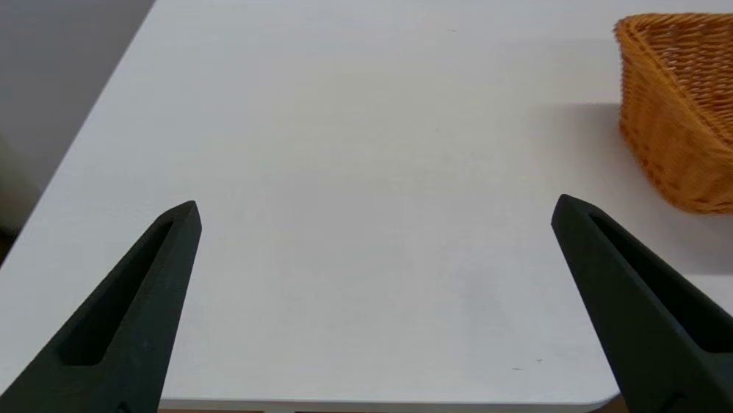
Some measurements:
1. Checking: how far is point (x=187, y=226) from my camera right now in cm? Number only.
10.8
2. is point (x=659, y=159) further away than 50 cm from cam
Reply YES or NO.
NO.
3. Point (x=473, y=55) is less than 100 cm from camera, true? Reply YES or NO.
YES.
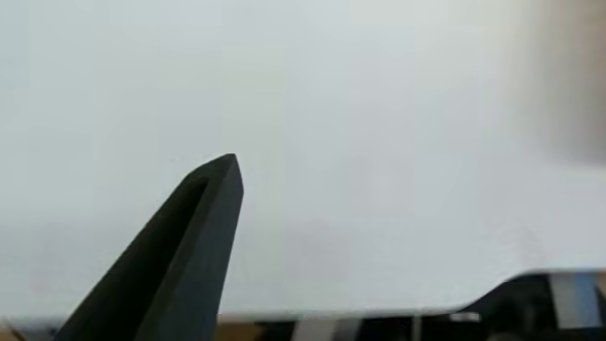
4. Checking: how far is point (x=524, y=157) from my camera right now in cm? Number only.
39.2
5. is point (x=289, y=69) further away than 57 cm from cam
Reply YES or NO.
NO.
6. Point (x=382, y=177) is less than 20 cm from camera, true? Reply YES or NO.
NO.
